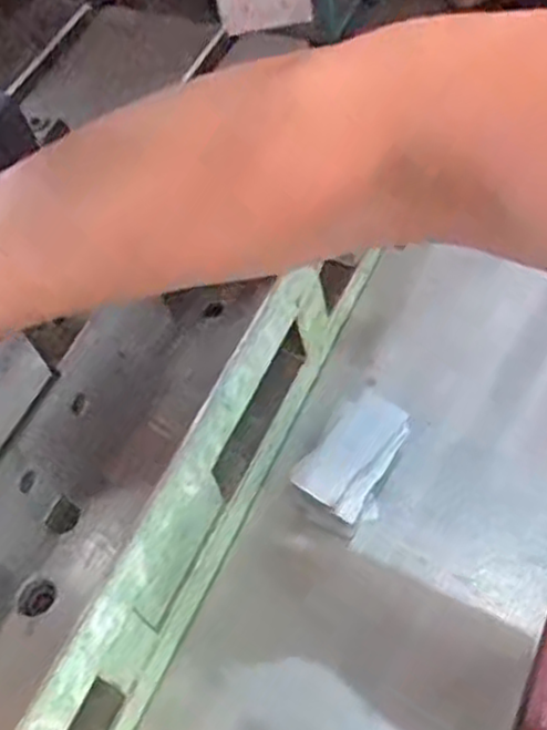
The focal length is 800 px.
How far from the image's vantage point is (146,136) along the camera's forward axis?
277mm

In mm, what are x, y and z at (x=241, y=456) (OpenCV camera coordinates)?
(-22, 66, 570)

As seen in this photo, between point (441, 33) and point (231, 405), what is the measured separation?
304 mm

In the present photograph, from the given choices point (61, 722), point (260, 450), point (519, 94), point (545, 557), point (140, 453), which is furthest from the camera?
point (260, 450)

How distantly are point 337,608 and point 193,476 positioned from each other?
0.137m

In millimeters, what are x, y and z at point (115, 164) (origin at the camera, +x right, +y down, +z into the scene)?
(-51, -65, 280)

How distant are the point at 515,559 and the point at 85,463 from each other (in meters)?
0.286

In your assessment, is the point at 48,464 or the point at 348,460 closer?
the point at 48,464

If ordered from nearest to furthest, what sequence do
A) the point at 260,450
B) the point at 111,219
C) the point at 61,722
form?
the point at 111,219
the point at 61,722
the point at 260,450

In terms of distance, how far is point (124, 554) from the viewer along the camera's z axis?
17.66 inches

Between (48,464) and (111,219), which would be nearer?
(111,219)

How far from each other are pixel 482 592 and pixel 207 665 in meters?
0.187

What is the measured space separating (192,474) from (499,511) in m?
0.221

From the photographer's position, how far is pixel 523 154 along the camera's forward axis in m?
0.232

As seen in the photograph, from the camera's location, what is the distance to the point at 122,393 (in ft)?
1.509

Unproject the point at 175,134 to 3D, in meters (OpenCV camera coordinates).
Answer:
(-0.031, -0.074, 0.274)

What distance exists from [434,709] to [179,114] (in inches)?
14.84

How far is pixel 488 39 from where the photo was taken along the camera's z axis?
237 mm

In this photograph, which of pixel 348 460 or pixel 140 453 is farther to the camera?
pixel 348 460

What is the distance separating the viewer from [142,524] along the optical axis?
1.499 ft

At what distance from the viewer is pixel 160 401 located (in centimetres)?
47.5

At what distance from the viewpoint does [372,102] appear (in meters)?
0.250

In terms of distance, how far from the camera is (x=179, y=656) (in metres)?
0.515
